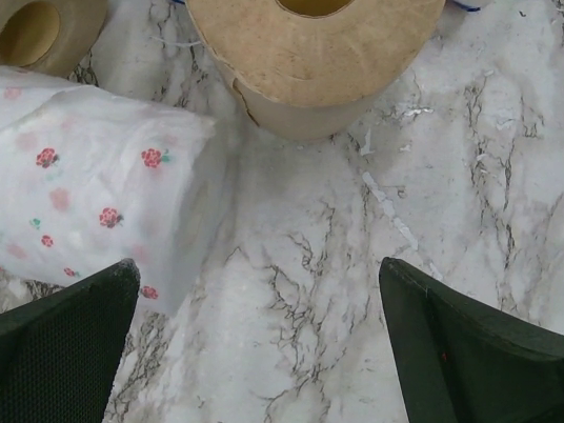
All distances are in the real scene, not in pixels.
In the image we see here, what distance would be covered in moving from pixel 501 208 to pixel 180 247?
0.705ft

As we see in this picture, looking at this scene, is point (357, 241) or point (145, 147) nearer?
point (145, 147)

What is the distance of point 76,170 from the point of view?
177mm

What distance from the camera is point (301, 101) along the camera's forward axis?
172mm

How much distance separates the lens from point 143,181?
177 millimetres

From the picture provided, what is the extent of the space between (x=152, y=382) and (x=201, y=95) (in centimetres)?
20.3

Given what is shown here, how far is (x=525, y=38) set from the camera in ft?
0.89

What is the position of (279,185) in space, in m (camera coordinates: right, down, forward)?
(-0.002, -0.017, 0.279)

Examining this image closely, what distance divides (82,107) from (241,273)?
147mm

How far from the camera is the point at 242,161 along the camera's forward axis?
0.28 metres

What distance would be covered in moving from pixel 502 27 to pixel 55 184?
28.3 centimetres

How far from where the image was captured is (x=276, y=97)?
17.2 centimetres

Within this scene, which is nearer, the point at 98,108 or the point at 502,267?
the point at 98,108

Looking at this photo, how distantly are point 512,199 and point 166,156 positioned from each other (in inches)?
9.01

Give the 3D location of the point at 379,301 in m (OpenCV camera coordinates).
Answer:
(0.067, 0.062, 0.283)

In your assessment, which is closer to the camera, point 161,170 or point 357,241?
point 161,170

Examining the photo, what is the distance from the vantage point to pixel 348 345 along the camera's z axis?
0.28 metres

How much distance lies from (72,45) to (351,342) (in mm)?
267

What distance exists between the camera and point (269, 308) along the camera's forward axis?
28.4cm

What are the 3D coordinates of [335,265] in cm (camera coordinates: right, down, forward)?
(3.6, 3.7, 28.2)

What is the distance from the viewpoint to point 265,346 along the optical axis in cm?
28.6
